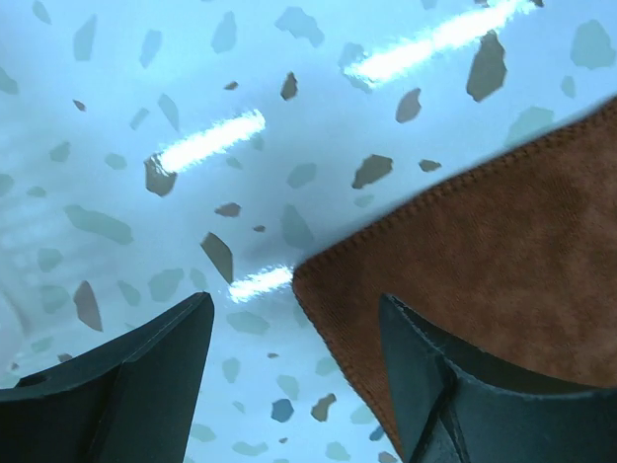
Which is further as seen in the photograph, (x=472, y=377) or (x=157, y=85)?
(x=157, y=85)

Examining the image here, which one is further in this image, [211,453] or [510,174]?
[211,453]

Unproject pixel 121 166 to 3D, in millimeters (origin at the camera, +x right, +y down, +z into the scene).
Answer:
(-81, -28, 168)

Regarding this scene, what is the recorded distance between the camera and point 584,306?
17.2 cm

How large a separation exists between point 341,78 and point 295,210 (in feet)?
0.19

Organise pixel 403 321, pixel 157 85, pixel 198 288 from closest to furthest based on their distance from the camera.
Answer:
pixel 403 321 → pixel 157 85 → pixel 198 288

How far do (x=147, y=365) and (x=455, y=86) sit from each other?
0.14 meters

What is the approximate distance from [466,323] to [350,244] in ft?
0.22

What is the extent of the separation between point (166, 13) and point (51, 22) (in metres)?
0.05

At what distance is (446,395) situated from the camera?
2.88 inches

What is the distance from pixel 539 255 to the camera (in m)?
0.17

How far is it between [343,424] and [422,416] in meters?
0.13

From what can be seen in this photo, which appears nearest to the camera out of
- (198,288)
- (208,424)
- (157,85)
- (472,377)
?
(472,377)

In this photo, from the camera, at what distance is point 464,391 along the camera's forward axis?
0.211 ft

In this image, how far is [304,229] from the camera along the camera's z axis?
172 millimetres

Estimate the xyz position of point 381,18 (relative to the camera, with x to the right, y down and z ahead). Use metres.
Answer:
(0.028, -0.080, 0.144)

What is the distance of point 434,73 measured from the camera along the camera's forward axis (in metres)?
0.15

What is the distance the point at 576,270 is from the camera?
16.7 centimetres

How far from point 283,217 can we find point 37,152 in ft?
0.36

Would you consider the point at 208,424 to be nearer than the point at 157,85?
No

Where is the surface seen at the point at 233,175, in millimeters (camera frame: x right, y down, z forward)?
(-32, -24, 166)

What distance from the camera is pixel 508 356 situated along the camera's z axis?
0.18m

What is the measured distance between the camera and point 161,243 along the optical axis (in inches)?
7.00
